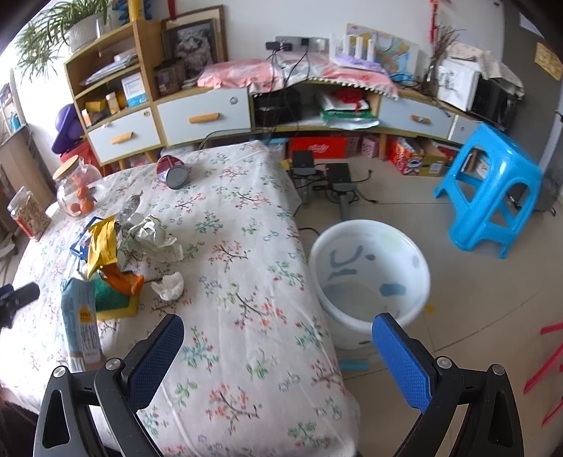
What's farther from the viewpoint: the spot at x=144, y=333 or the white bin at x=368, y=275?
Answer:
the white bin at x=368, y=275
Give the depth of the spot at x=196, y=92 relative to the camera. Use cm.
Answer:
71 centimeters
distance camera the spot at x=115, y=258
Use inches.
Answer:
9 inches
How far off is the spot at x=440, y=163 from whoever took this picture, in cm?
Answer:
97 centimeters
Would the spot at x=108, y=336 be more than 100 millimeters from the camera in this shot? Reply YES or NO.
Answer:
YES
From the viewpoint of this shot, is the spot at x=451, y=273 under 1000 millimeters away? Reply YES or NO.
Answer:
YES
